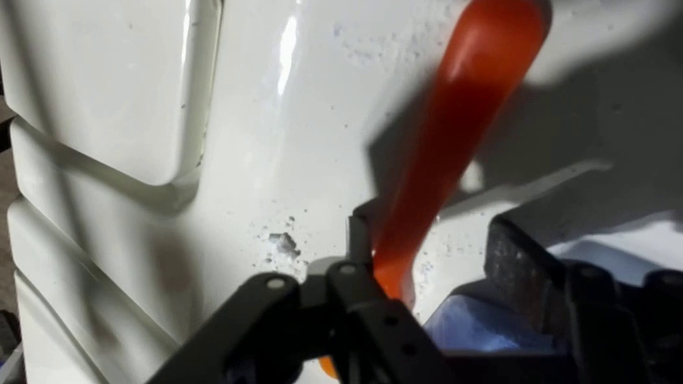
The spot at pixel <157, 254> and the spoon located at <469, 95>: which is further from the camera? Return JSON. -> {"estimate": "spot at pixel <157, 254>"}
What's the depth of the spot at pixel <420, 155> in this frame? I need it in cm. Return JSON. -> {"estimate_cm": 14.1}
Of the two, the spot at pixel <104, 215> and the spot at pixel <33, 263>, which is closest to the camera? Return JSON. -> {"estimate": "spot at pixel <104, 215>"}
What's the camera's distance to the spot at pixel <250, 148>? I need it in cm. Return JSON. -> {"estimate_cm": 16.5}
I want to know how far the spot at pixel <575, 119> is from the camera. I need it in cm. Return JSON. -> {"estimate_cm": 14.2}
